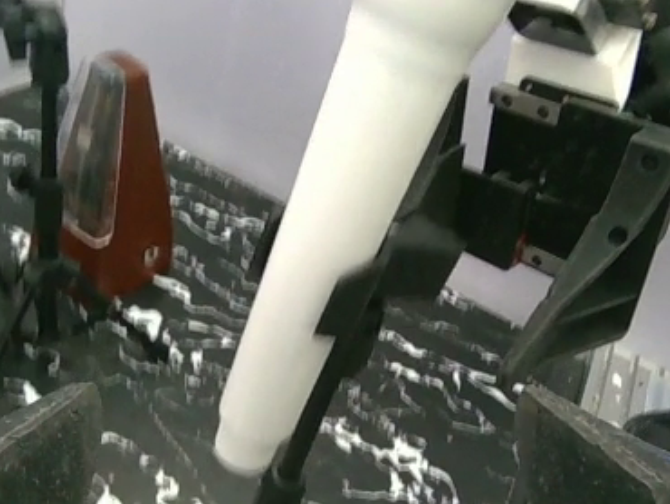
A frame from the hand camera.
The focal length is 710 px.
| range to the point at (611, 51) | 12.6 inches |
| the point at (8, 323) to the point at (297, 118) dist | 15.4 inches |
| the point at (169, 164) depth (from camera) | 32.5 inches |
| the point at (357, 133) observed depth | 8.2 inches |
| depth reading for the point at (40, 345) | 22.3 inches |
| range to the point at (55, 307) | 21.3 inches |
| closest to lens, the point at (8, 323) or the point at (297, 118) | the point at (8, 323) |
